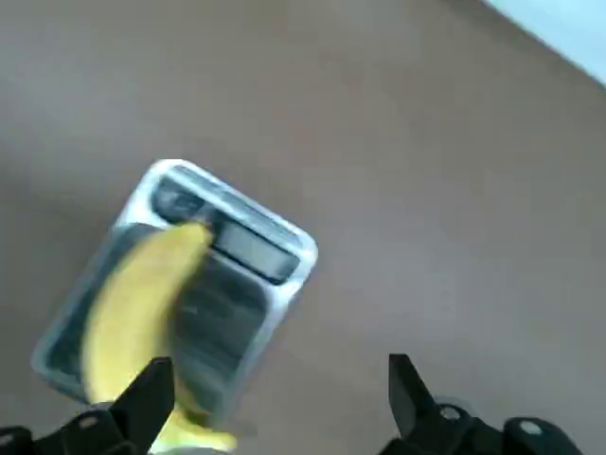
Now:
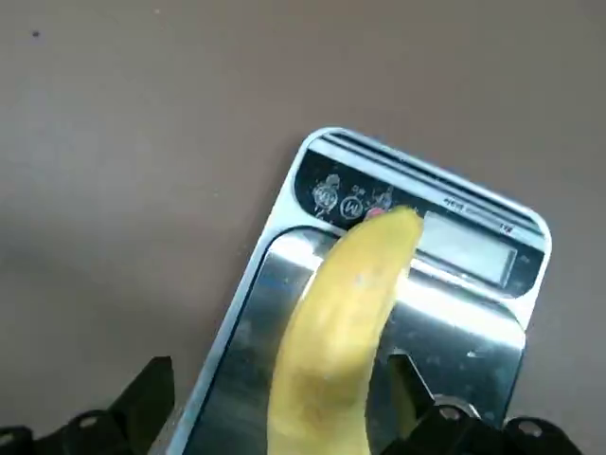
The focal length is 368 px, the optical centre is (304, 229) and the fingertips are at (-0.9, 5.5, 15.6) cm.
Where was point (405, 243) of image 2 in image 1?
[195, 244]
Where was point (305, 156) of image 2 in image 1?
[160, 177]
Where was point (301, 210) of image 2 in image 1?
[150, 211]
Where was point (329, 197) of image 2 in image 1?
[171, 205]
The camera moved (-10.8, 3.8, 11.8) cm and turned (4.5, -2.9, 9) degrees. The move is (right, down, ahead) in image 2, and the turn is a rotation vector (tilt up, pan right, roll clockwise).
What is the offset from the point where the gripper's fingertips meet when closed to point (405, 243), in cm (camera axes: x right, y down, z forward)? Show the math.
Match in image 1: (195, 244)
Lens distortion: small
Corrected for the turn = (195, 244) rotated by (-4.5, 2.9, -9) degrees = (220, 288)
Disparity in x = 220 − 405 = -185 px
Pixels from centre = 220 − 304 = -84 px
Depth = (focal length × move right − pixels from centre × move ahead) ÷ disparity = (368 × (-10.8) − (-84) × 11.8) ÷ (-185) = (-3974.4 − (-991.2)) ÷ (-185) = -2983.2 ÷ (-185) = 16.1 cm
Right of the camera = (x − centre x) × depth ÷ focal length = (405 − 304) × 16.1 ÷ 368 = 4.4 cm
Down from the camera = (y − centre y) × depth ÷ focal length = (243 − 229) × 16.1 ÷ 368 = 0.6 cm
From the fingertips = (right, down, depth) − fingertips = (4.4, 0.6, 16.1) − (-0.9, 5.5, 15.6) = (5.3, -4.9, 0.5) cm
Is that point where the fingertips would close? no
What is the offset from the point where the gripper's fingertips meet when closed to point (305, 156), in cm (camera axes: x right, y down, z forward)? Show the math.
Match in image 1: (160, 177)
Lens distortion: small
Corrected for the turn = (160, 177) rotated by (-4.5, 2.9, -9) degrees = (178, 228)
Disparity in x = 178 − 305 = -127 px
Pixels from centre = 178 − 304 = -126 px
Depth = (focal length × move right − pixels from centre × move ahead) ÷ disparity = (368 × (-10.8) − (-126) × 11.8) ÷ (-127) = (-3974.4 − (-1486.8)) ÷ (-127) = -2487.6 ÷ (-127) = 19.6 cm
Right of the camera = (x − centre x) × depth ÷ focal length = (305 − 304) × 19.6 ÷ 368 = 0.1 cm
Down from the camera = (y − centre y) × depth ÷ focal length = (156 − 229) × 19.6 ÷ 368 = -3.9 cm
From the fingertips = (right, down, depth) − fingertips = (0.1, -3.9, 19.6) − (-0.9, 5.5, 15.6) = (1.0, -9.4, 4.0) cm
Is that point where the fingertips would close? no
